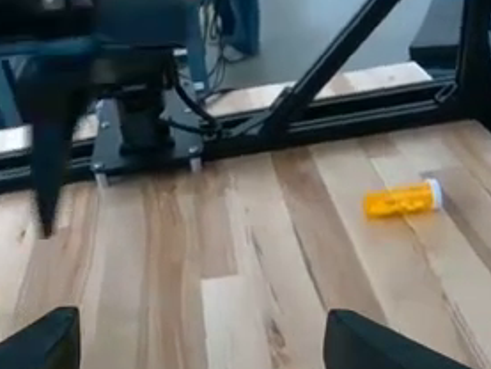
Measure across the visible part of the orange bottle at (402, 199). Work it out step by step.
Actual span ≈ 6.4 cm
Edges: (363, 206), (440, 193)
Span in pixels = √((440 − 363)² + (206 − 193)²) = 78 px
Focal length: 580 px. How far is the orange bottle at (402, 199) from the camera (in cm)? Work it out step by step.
Depth = focal length × actual span ÷ span in pixels = 580 × 6.4 ÷ 78 = 47.6 cm
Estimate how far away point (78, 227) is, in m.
0.58
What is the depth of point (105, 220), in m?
0.59
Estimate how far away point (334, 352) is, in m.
0.10
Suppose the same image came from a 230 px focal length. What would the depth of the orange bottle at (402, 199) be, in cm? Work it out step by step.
Depth = focal length × actual span ÷ span in pixels = 230 × 6.4 ÷ 78 = 18.9 cm
